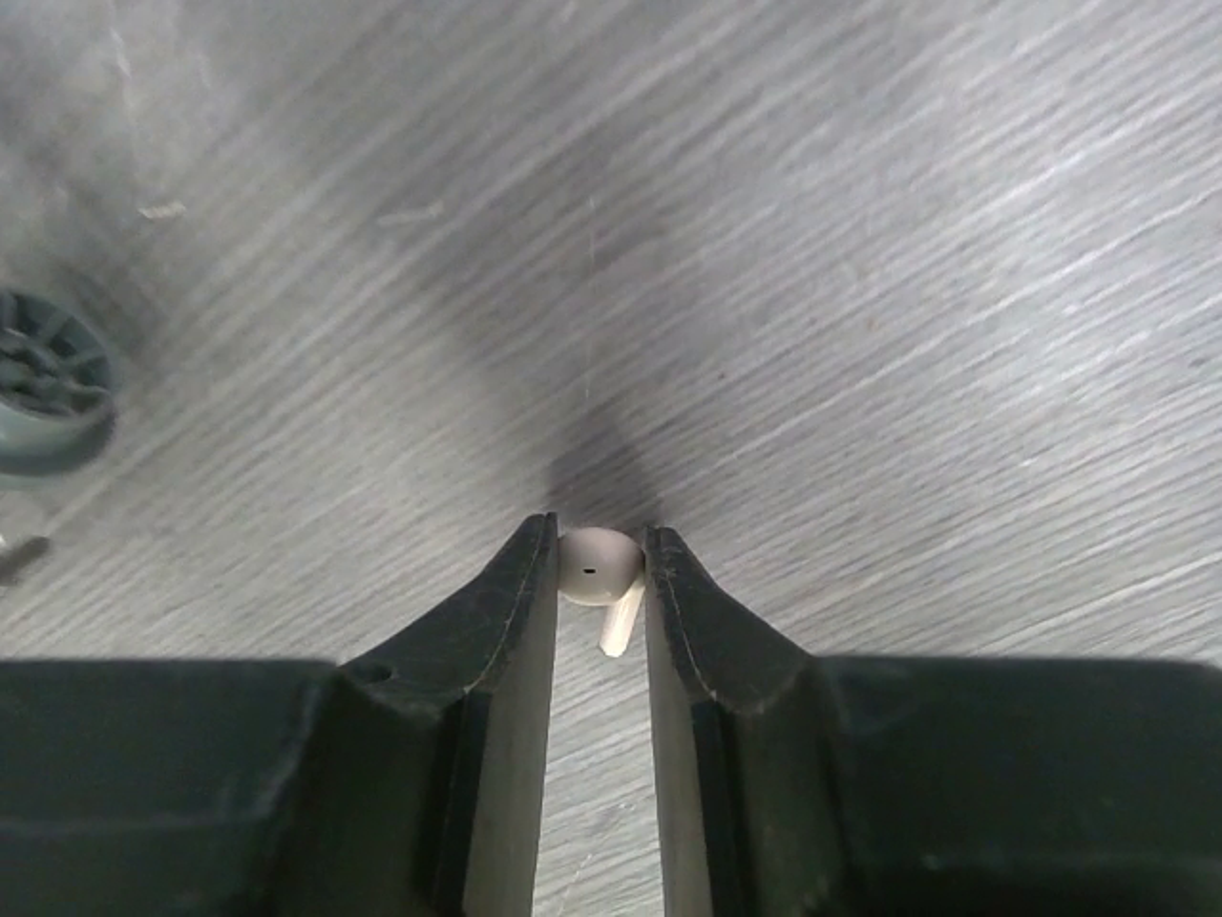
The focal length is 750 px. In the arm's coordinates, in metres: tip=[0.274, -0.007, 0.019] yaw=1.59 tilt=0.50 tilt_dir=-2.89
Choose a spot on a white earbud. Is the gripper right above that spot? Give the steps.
White earbud: pixel (600, 558)
Spot straight below the gripper: (599, 547)
Offset right in the picture ≈ 0.000 m
Offset up in the picture ≈ 0.000 m
Picture right, in the arm's axes = (cos(yaw), sin(yaw)) = (cos(1.59), sin(1.59)) = (-0.019, 1.000)
Picture up, in the arm's axes = (-sin(yaw), cos(yaw)) = (-1.000, -0.019)
Move = offset right × picture right + offset up × picture up = 0.000 × (-0.019, 1.000) + 0.000 × (-1.000, -0.019) = (0.000, 0.000) m
Target = tip + move = (0.274, -0.007) + (0.000, 0.000) = (0.274, -0.007) m
Distance to move = √(0.000² + 0.000²) = 0.000 m
Lined up (within 0.02 m)? 0.000 < 0.02, so yes
